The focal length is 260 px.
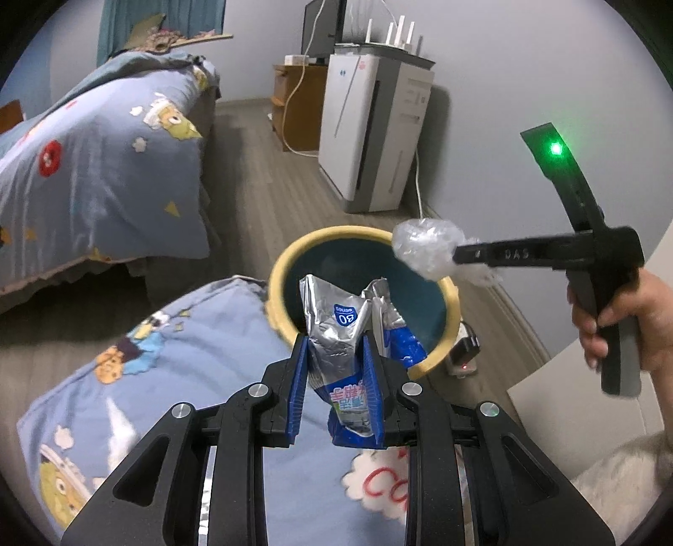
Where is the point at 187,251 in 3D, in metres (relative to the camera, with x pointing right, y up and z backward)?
(-0.303, 0.052, -0.464)

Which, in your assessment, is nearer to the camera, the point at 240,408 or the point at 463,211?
the point at 240,408

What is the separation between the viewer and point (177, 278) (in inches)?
21.90

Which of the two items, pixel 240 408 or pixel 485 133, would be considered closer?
pixel 240 408

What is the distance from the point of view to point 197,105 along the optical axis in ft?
2.316

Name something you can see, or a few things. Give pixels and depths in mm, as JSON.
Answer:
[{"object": "wipes pack", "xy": [341, 336], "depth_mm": 119}, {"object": "quilt", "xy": [177, 357], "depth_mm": 259}]

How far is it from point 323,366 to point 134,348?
0.296 metres

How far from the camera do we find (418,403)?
0.222ft

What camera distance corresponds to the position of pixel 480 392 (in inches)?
19.86

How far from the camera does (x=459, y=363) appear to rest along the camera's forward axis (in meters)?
0.520

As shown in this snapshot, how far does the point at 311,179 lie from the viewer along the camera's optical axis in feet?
3.534

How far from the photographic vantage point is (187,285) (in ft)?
1.939

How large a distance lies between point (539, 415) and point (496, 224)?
52.3 centimetres

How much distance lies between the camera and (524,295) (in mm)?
575

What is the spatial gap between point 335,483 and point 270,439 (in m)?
0.206

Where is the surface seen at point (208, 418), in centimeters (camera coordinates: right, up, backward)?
(-4.0, -4.4, -6.5)

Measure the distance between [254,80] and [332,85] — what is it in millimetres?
2112

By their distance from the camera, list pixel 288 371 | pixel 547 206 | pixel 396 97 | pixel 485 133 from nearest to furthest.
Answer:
pixel 288 371
pixel 547 206
pixel 485 133
pixel 396 97
